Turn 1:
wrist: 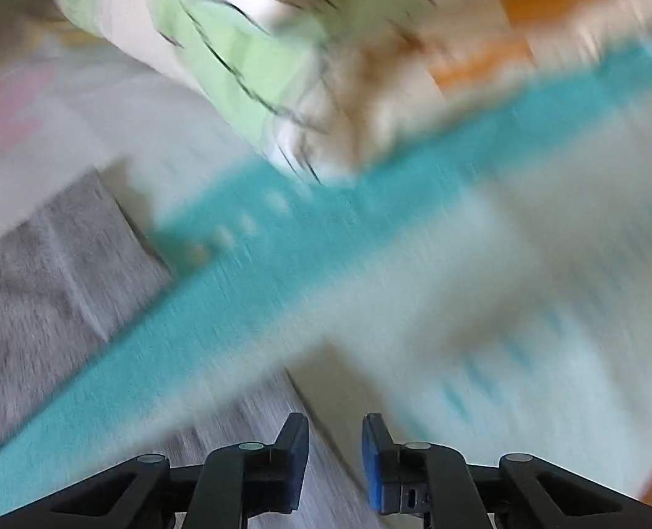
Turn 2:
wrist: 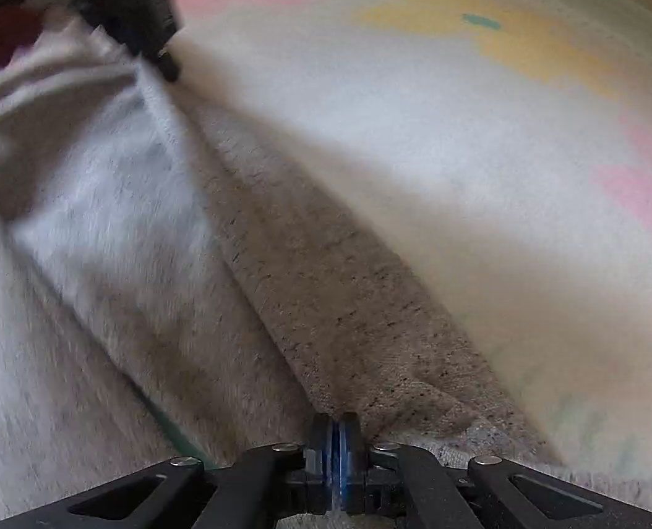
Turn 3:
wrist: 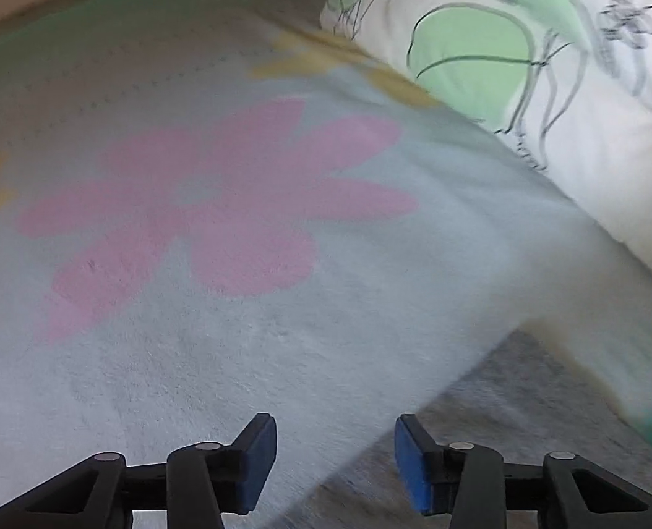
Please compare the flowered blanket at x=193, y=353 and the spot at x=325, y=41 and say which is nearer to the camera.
the flowered blanket at x=193, y=353
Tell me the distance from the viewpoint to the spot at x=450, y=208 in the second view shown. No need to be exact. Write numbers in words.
twenty-four centimetres
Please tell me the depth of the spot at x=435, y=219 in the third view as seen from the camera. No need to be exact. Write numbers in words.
thirty-one centimetres
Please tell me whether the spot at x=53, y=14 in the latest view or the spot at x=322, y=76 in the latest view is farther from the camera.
the spot at x=53, y=14 in the latest view
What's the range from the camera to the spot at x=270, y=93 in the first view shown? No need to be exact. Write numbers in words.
twenty-one centimetres
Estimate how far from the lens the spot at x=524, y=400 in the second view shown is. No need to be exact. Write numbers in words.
eighteen centimetres
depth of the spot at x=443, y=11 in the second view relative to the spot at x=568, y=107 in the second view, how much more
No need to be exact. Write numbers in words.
ten centimetres
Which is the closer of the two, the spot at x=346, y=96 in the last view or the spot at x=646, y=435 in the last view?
the spot at x=646, y=435 in the last view
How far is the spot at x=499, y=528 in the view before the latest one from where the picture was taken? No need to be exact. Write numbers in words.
six centimetres
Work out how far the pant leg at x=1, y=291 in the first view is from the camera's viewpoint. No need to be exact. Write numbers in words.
twenty-two centimetres
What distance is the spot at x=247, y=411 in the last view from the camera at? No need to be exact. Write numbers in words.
twenty-two centimetres
